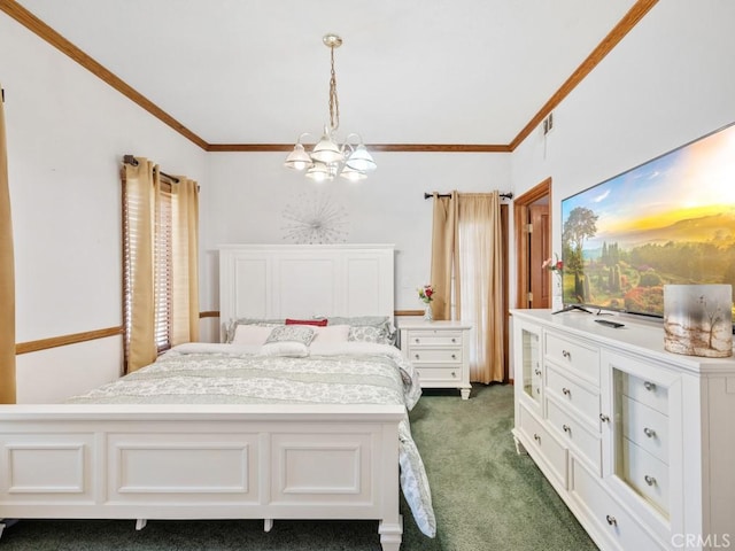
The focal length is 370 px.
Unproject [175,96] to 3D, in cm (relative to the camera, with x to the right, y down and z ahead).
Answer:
(-159, -147, 304)

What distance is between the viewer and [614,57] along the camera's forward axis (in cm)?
223

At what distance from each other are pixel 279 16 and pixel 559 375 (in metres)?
2.53

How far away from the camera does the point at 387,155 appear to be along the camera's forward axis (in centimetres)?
419

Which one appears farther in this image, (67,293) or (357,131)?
(357,131)

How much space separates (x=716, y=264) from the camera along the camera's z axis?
1406mm

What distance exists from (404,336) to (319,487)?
7.25ft

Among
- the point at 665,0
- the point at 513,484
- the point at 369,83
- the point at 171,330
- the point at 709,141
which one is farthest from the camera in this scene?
the point at 171,330

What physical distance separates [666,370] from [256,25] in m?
2.59

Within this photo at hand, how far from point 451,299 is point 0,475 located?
3.66m

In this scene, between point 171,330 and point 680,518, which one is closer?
point 680,518

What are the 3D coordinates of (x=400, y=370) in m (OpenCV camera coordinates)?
(0.26, 0.76, 2.95)

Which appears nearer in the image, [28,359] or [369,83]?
[28,359]

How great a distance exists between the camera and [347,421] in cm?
162

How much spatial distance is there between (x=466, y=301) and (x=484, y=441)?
1.68 m

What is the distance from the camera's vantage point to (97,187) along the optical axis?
103 inches

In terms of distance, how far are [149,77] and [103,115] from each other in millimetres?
434

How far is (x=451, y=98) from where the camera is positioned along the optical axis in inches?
119

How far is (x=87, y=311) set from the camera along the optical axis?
2.53m

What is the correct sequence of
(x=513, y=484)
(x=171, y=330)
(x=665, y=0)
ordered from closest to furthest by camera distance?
(x=665, y=0)
(x=513, y=484)
(x=171, y=330)

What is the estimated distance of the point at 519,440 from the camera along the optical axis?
2664mm

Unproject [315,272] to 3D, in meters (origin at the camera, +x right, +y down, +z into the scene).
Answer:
(-0.57, -0.03, 4.00)

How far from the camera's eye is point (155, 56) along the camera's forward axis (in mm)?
2484
